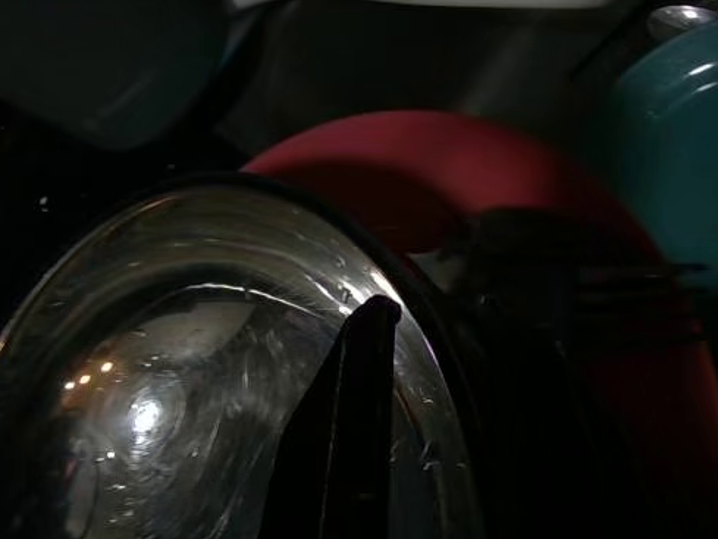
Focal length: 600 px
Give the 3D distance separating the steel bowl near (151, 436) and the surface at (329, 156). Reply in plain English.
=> Approximately 0.105 m.
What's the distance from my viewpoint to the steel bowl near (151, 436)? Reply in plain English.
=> I'd say 0.162 m.
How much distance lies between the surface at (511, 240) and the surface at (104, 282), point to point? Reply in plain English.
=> About 0.112 m, straight-line.
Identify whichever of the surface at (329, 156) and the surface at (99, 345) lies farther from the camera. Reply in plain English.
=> The surface at (329, 156).
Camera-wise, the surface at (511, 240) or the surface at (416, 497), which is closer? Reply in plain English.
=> It looks like the surface at (416, 497) is nearer.
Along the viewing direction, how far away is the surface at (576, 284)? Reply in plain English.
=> Roughly 0.139 m.
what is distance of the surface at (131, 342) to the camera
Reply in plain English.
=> It's roughly 0.173 m from the lens.
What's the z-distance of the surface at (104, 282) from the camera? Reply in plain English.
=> Close to 0.171 m.
